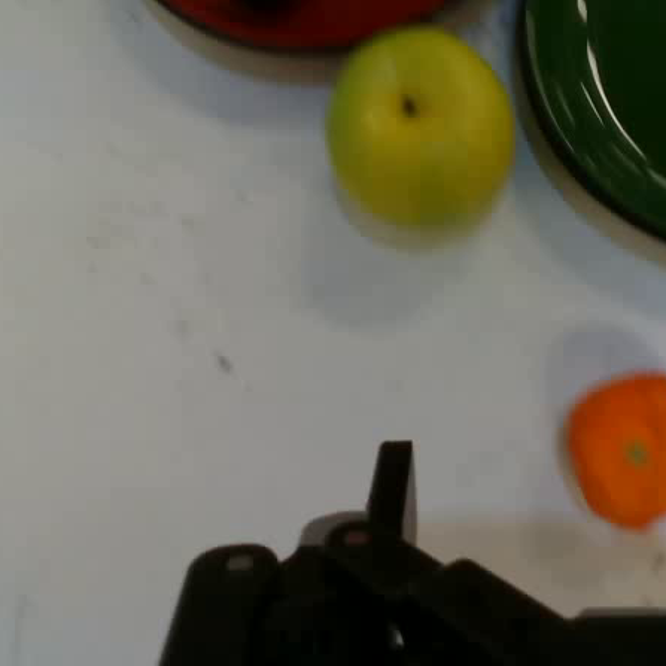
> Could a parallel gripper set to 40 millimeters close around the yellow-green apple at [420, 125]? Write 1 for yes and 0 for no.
0
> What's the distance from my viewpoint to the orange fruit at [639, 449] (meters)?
0.371 meters or so.
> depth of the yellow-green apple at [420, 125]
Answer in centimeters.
36.9 centimeters.
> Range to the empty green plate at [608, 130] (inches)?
It's 16.1 inches away.
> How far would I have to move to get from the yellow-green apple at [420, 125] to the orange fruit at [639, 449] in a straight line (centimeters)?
16.0 centimeters
